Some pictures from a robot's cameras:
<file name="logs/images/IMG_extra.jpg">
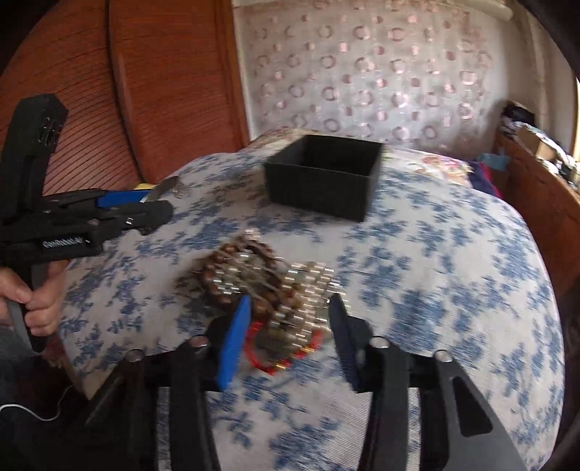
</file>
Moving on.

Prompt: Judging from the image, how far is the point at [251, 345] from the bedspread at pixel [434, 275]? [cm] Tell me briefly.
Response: Approximately 17.1 centimeters.

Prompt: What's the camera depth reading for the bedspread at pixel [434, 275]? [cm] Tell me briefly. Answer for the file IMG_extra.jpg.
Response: It's 17.5 centimeters away.

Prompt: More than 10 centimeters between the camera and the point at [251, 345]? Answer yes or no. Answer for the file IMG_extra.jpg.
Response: Yes

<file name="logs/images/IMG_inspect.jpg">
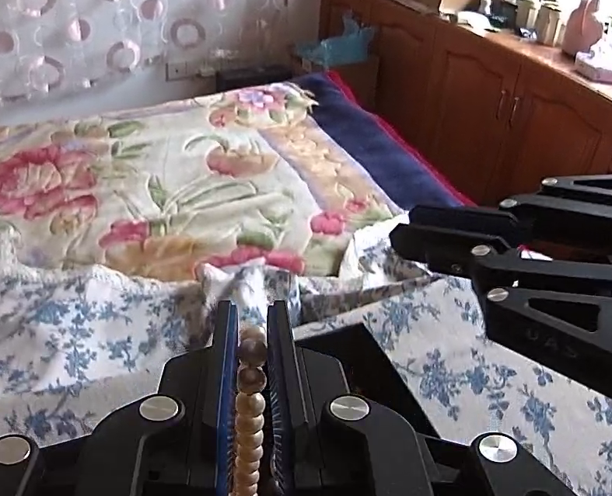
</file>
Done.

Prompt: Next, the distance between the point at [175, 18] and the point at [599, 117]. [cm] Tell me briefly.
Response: The distance is about 163.3 centimeters.

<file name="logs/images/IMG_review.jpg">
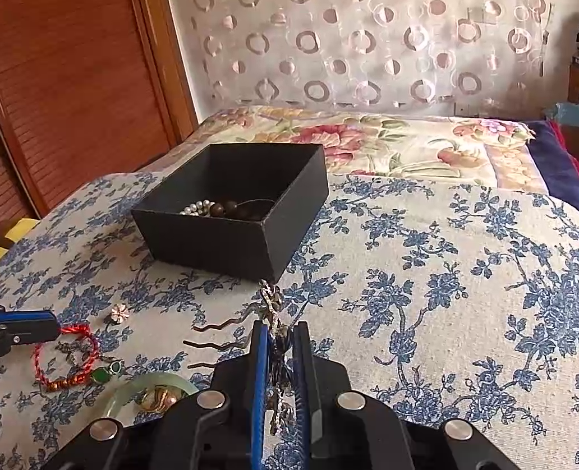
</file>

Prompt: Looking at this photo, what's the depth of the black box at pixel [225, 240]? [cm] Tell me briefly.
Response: Maybe 24.0 centimeters.

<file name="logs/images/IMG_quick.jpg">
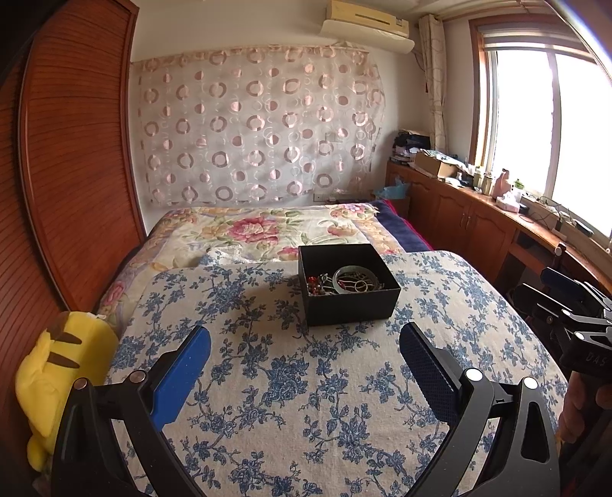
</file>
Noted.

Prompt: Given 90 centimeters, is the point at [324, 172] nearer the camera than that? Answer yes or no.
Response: No

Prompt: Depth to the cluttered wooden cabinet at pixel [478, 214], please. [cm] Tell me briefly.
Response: I'd say 119.3 centimeters.

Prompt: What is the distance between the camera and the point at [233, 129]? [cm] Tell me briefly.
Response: 172.9 centimeters.

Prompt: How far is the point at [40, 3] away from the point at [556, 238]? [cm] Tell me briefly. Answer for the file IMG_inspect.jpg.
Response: About 191.9 centimeters, straight-line.

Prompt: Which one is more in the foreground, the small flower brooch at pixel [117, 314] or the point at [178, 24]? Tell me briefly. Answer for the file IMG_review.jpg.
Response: The small flower brooch at pixel [117, 314] is closest.

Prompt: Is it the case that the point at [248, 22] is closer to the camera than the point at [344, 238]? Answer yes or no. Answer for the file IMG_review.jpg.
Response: No

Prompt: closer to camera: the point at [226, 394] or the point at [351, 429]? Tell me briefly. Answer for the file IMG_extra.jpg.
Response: The nearer one is the point at [351, 429].

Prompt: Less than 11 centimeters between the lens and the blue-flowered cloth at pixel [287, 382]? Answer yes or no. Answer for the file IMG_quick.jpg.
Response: No

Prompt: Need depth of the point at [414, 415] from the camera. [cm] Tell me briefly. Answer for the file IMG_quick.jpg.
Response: That's 19.6 centimeters.

